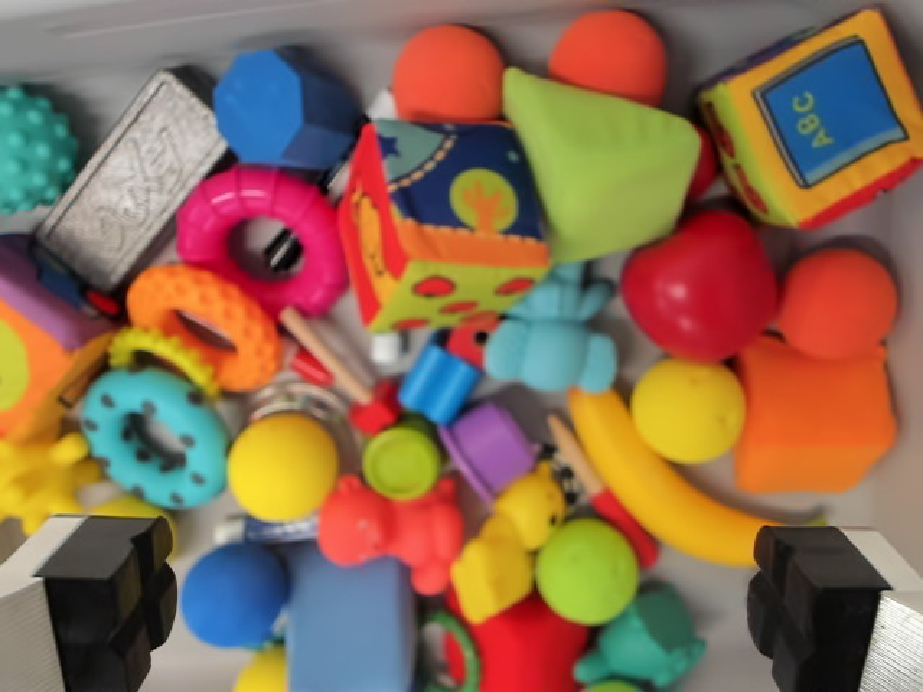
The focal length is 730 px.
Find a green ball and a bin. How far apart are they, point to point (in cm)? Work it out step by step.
Green ball: at (587, 570), depth ≈ 43.0 cm
Bin: at (87, 43), depth ≈ 34.5 cm
Difference in the image plane ≈ 36.9 cm
Depth difference = 43.0 - 34.5 = 8.5 cm
Distance = √(difference in the image plane² + depth difference²) = √(36.9² + 8.5²) = 37.9 cm
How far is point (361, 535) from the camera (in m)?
0.43
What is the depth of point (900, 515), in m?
0.43
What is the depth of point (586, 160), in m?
0.33
